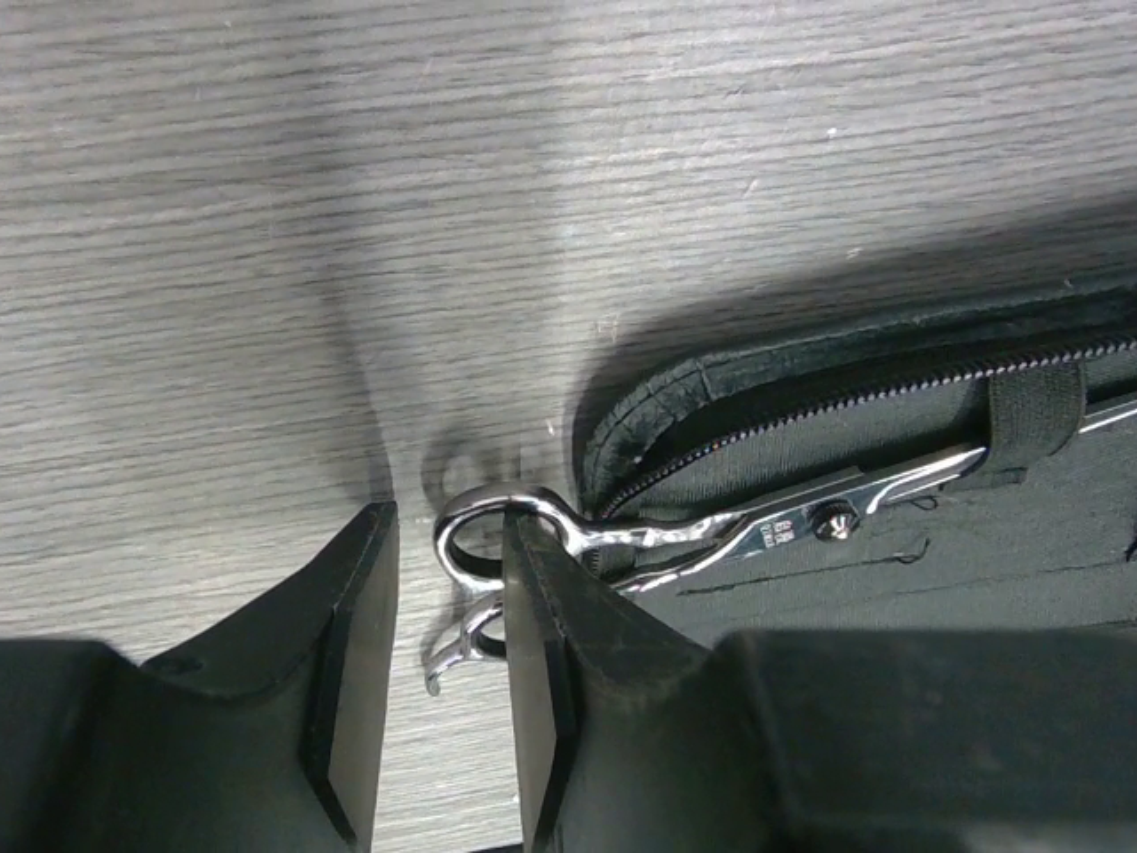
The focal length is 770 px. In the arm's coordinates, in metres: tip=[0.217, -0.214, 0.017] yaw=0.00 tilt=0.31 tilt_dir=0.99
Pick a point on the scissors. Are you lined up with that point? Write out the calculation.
Scissors: pixel (818, 510)
Going straight down, the gripper lands at: (443, 519)
Error right in the picture: about 0.076 m
Error up in the picture: about -0.002 m
Picture right, in the arm's axes = (cos(yaw), sin(yaw)) = (cos(0.00), sin(0.00)) = (1.000, 0.000)
Picture up, in the arm's axes = (-sin(yaw), cos(yaw)) = (0.000, 1.000)
Move = error right * picture right + error up * picture up = 0.076 * (1.000, 0.000) + (-0.002) * (0.000, 1.000) = (0.076, -0.002) m
New position = tip + move = (0.217, -0.214) + (0.076, -0.002) = (0.293, -0.216) m
Distance to move = sqrt(0.076^2 + (-0.002)^2) = 0.076 m
Lined up (within 0.02 m)? 0.076 >= 0.02, so no
